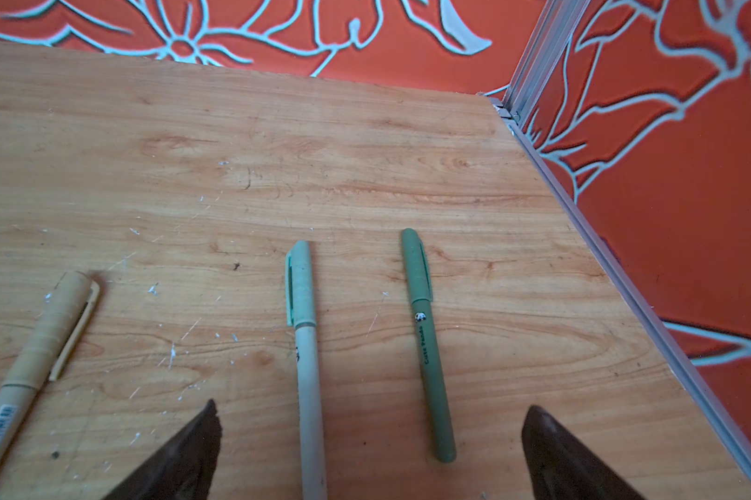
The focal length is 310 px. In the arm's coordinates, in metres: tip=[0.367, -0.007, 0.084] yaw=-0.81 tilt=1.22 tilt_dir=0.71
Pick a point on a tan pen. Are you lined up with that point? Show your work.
Tan pen: pixel (8, 410)
Spot straight below the gripper: (349, 470)
Gap right in the image ≈ -0.149 m
Gap up in the image ≈ 0.018 m
Image right, in the arm's axes = (cos(yaw), sin(yaw)) = (cos(-0.81), sin(-0.81)) = (0.689, -0.724)
Image up, in the arm's axes = (-sin(yaw), cos(yaw)) = (0.724, 0.689)
Move = gap right · image right + gap up · image up = -0.149 · (0.689, -0.724) + 0.018 · (0.724, 0.689) = (-0.090, 0.120) m
Goal = tip + move = (0.367, -0.007) + (-0.090, 0.120) = (0.277, 0.113) m
Distance to move = √((-0.090)² + 0.120²) = 0.150 m
Lined up (within 0.02 m)? 0.150 ≥ 0.02, so no
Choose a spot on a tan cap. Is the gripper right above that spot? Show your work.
Tan cap: pixel (66, 312)
Spot straight below the gripper: (349, 470)
Gap right in the image ≈ -0.154 m
Gap up in the image ≈ 0.064 m
Image right, in the arm's axes = (cos(yaw), sin(yaw)) = (cos(-0.81), sin(-0.81)) = (0.689, -0.724)
Image up, in the arm's axes = (-sin(yaw), cos(yaw)) = (0.724, 0.689)
Move = gap right · image right + gap up · image up = -0.154 · (0.689, -0.724) + 0.064 · (0.724, 0.689) = (-0.060, 0.156) m
Goal = tip + move = (0.367, -0.007) + (-0.060, 0.156) = (0.307, 0.149) m
Distance to move = √((-0.060)² + 0.156²) = 0.167 m
Lined up (within 0.02 m)? 0.167 ≥ 0.02, so no
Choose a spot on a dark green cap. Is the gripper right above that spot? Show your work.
Dark green cap: pixel (415, 264)
Spot straight below the gripper: (349, 470)
Gap right in the image ≈ 0.040 m
Gap up in the image ≈ 0.111 m
Image right, in the arm's axes = (cos(yaw), sin(yaw)) = (cos(-0.81), sin(-0.81)) = (0.689, -0.724)
Image up, in the arm's axes = (-sin(yaw), cos(yaw)) = (0.724, 0.689)
Move = gap right · image right + gap up · image up = 0.040 · (0.689, -0.724) + 0.111 · (0.724, 0.689) = (0.108, 0.048) m
Goal = tip + move = (0.367, -0.007) + (0.108, 0.048) = (0.475, 0.041) m
Distance to move = √(0.108² + 0.048²) = 0.118 m
Lined up (within 0.02 m)? 0.118 ≥ 0.02, so no
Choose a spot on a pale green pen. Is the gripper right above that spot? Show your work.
Pale green pen: pixel (310, 410)
Spot straight below the gripper: (349, 470)
Gap right in the image ≈ -0.020 m
Gap up in the image ≈ 0.021 m
Image right, in the arm's axes = (cos(yaw), sin(yaw)) = (cos(-0.81), sin(-0.81)) = (0.689, -0.724)
Image up, in the arm's axes = (-sin(yaw), cos(yaw)) = (0.724, 0.689)
Move = gap right · image right + gap up · image up = -0.020 · (0.689, -0.724) + 0.021 · (0.724, 0.689) = (0.001, 0.029) m
Goal = tip + move = (0.367, -0.007) + (0.001, 0.029) = (0.368, 0.022) m
Distance to move = √(0.001² + 0.029²) = 0.029 m
Lined up (within 0.02 m)? 0.029 ≥ 0.02, so no
